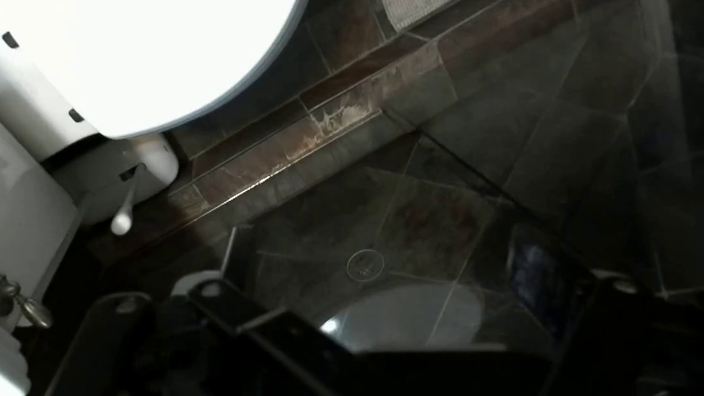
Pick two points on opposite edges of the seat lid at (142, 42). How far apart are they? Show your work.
Physical size: about 38.2 cm
Endpoints: (19, 42), (282, 42)
Size in the image = 282 - 19 = 263 px
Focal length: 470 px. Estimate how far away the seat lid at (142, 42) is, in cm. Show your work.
Depth = focal length * physical size / size in the image = 470 * 38.2 / 263 = 68.3 cm
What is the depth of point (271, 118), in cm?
115.0
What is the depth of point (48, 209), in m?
0.725
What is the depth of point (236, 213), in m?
1.104
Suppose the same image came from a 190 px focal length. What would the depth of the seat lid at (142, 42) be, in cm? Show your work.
Depth = focal length * physical size / size in the image = 190 * 38.2 / 263 = 27.6 cm
